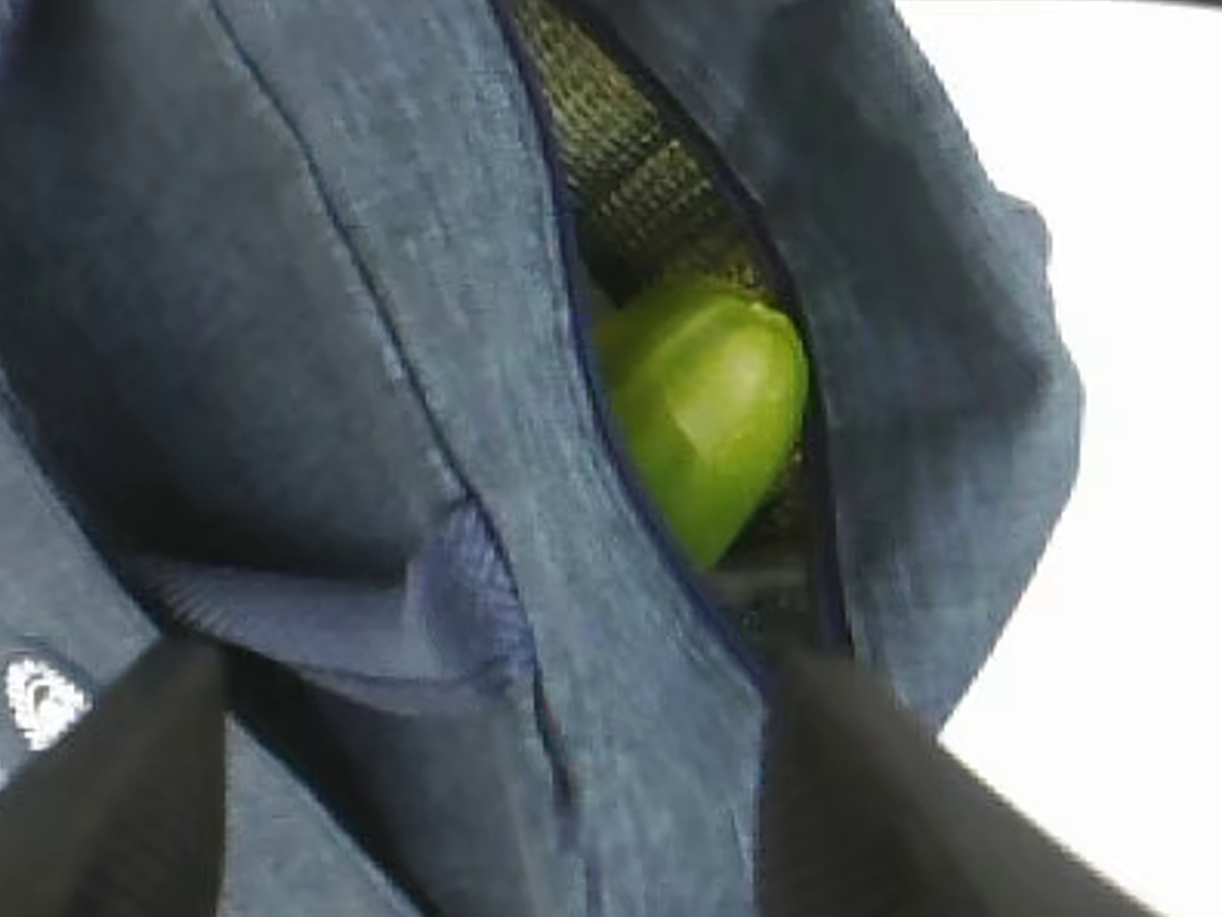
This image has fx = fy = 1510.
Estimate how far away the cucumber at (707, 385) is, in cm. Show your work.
True size ≈ 3.5 cm
Endpoints: (650, 290), (774, 497)
Size in the image = sqrt((774 - 650)^2 + (497 - 290)^2) = 241 px
Depth = focal length * true size / size in the image = 1510 * 3.5 / 241 = 21.9 cm
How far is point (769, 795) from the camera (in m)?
0.116
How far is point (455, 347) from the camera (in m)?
0.151
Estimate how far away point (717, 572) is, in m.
0.220
